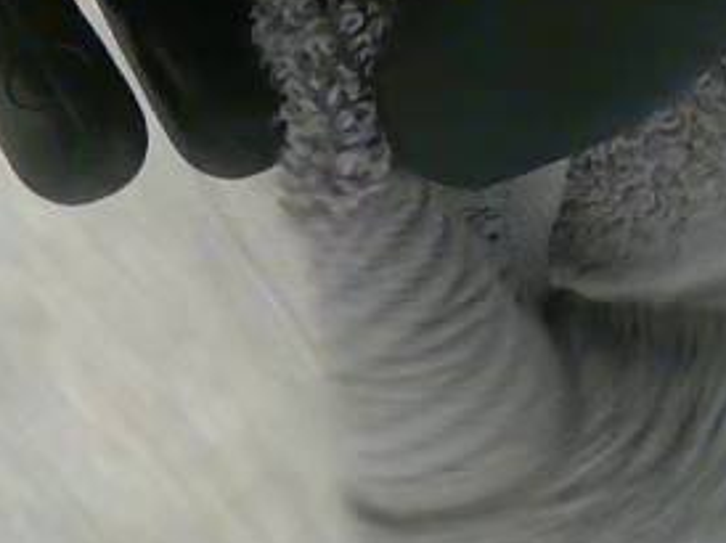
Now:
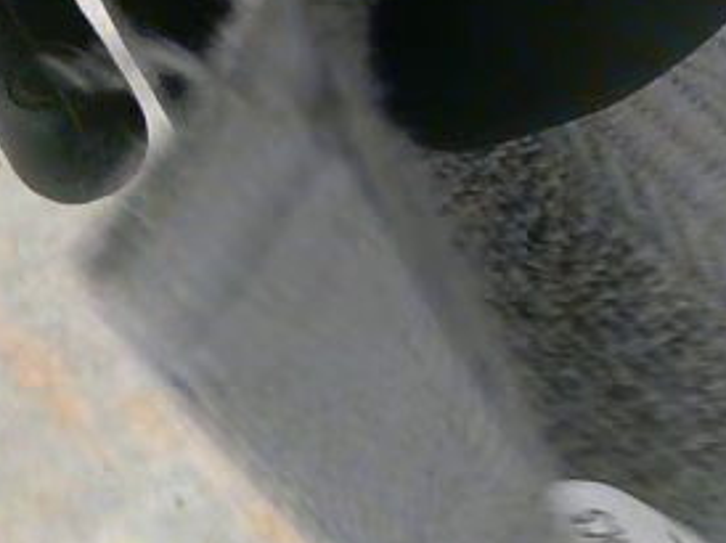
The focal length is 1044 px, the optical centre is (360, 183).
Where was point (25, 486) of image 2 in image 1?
out of view
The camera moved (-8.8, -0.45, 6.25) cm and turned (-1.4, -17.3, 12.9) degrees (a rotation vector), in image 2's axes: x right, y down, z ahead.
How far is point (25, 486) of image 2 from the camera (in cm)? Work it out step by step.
Match in image 1: out of view, so can't triangulate
Depth ≈ 55.5 cm
